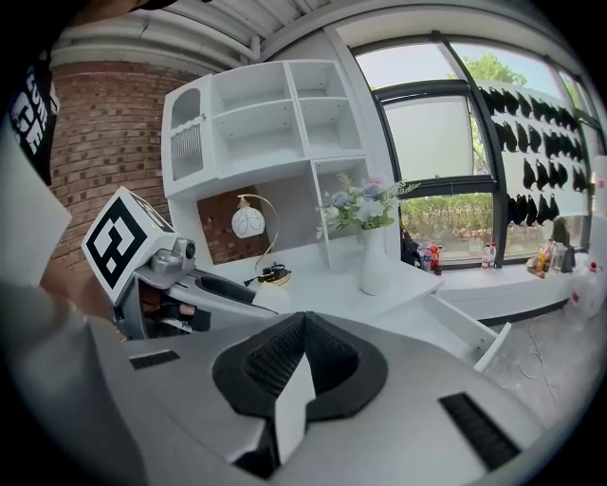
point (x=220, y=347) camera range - 2.1 inches
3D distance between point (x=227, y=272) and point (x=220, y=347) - 36.1 inches
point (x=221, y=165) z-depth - 23.0 inches
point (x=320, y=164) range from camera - 24.4 inches
